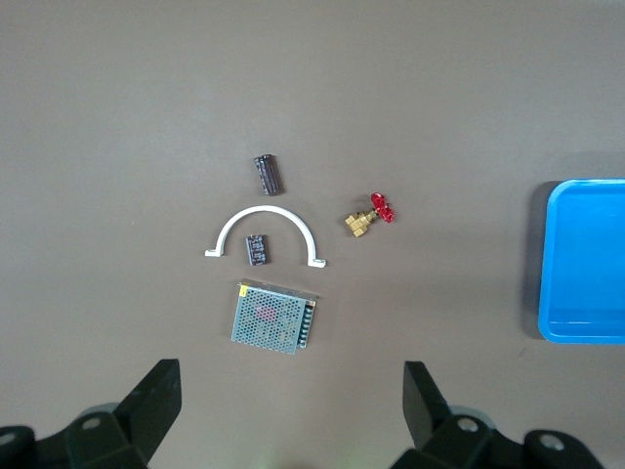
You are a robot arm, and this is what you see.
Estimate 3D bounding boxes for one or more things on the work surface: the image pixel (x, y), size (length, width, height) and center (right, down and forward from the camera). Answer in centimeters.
- black cylindrical capacitor: [267, 166]; [6.4, 3.0, 2.6]; [-6.8, -9.5, 61.2] cm
- brass valve: [358, 223]; [7.0, 4.7, 4.3]; [8.8, -3.1, 60.2] cm
- metal power supply: [275, 318]; [12.5, 10.9, 3.4]; [-6.4, 13.7, 63.9] cm

